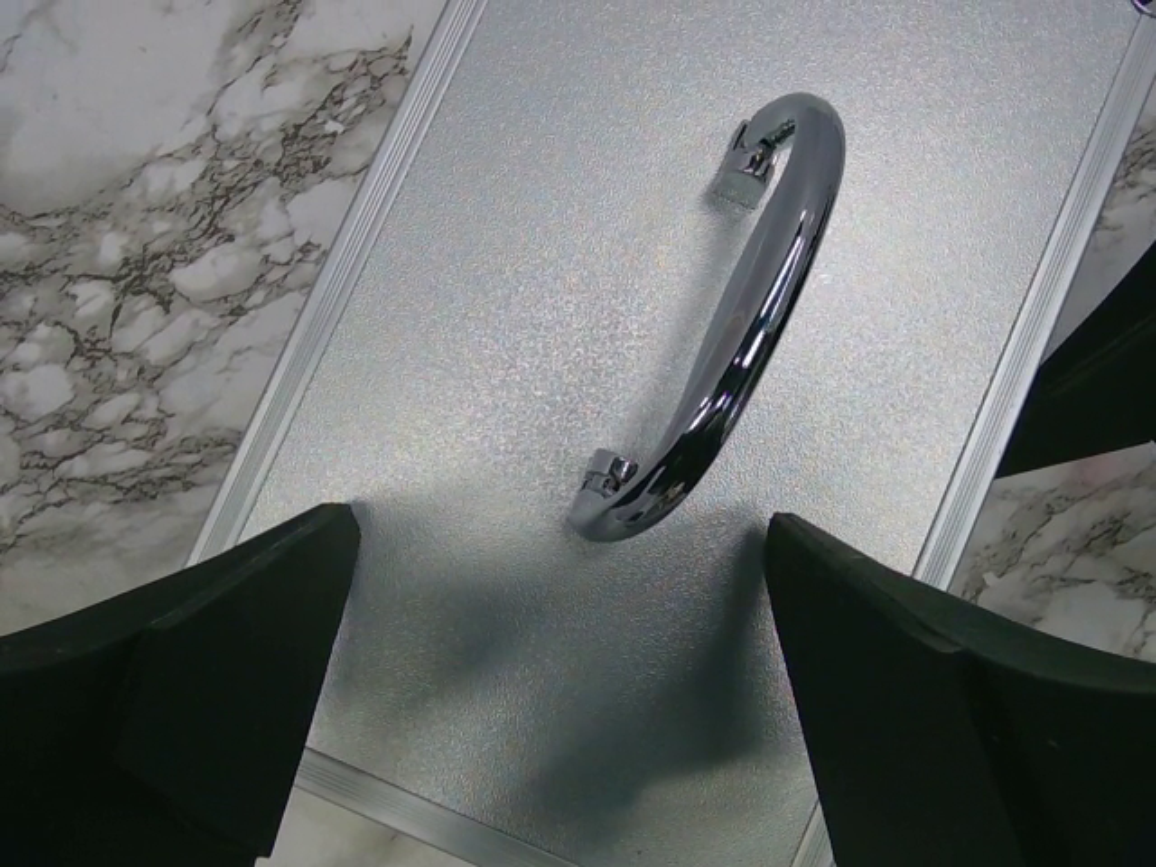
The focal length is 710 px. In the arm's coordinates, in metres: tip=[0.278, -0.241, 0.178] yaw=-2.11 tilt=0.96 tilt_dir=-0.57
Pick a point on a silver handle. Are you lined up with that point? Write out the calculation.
Silver handle: at (624, 497)
Spot straight below the gripper: (552, 530)
Offset right in the image ≈ 0.013 m
Offset up in the image ≈ 0.007 m
Image right, in the arm's axes = (cos(yaw), sin(yaw)) = (cos(-2.11), sin(-2.11)) = (-0.513, -0.858)
Image up, in the arm's axes = (-sin(yaw), cos(yaw)) = (0.858, -0.513)
Move = offset right × image right + offset up × image up = 0.013 × (-0.513, -0.858) + 0.007 × (0.858, -0.513) = (-0.001, -0.015) m
Target = tip + move = (0.278, -0.241) + (-0.001, -0.015) = (0.277, -0.256) m
Distance to move = √((-0.001)² + (-0.015)²) = 0.015 m
Lined up (within 0.02 m)? 0.015 < 0.02, so yes
